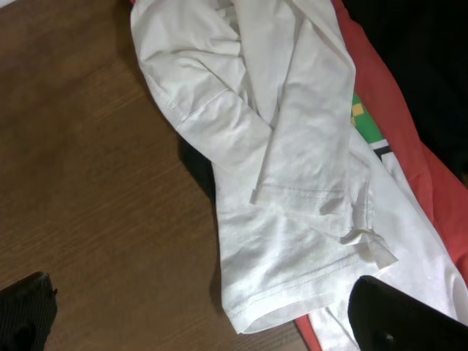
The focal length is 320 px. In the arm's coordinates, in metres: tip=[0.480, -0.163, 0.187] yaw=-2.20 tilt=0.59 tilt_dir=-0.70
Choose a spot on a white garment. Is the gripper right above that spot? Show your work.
White garment: pixel (251, 89)
Spot straight below the gripper: (192, 246)
Gap right in the picture ≈ 0.047 m
Gap up in the picture ≈ 0.136 m
Picture right, in the arm's axes = (cos(yaw), sin(yaw)) = (cos(-2.20), sin(-2.20)) = (-0.589, -0.808)
Picture up, in the arm's axes = (-sin(yaw), cos(yaw)) = (0.808, -0.589)
Move = gap right × picture right + gap up × picture up = 0.047 × (-0.589, -0.808) + 0.136 × (0.808, -0.589) = (0.082, -0.118) m
Target = tip + move = (0.480, -0.163) + (0.082, -0.118) = (0.562, -0.281) m
Distance to move = √(0.082² + (-0.118)²) = 0.144 m
Lined up (within 0.02 m)? 0.144 ≥ 0.02, so no
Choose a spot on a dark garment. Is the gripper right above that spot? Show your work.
Dark garment: pixel (444, 40)
Spot straight below the gripper: (192, 246)
Gap right in the picture ≈ 0.239 m
Gap up in the picture ≈ 0.198 m
Picture right, in the arm's axes = (cos(yaw), sin(yaw)) = (cos(-2.20), sin(-2.20)) = (-0.589, -0.808)
Picture up, in the arm's axes = (-sin(yaw), cos(yaw)) = (0.808, -0.589)
Move = gap right × picture right + gap up × picture up = 0.239 × (-0.589, -0.808) + 0.198 × (0.808, -0.589) = (0.019, -0.310) m
Target = tip + move = (0.480, -0.163) + (0.019, -0.310) = (0.499, -0.473) m
Distance to move = √(0.019² + (-0.310)²) = 0.311 m
Lined up (within 0.02 m)? 0.311 ≥ 0.02, so no
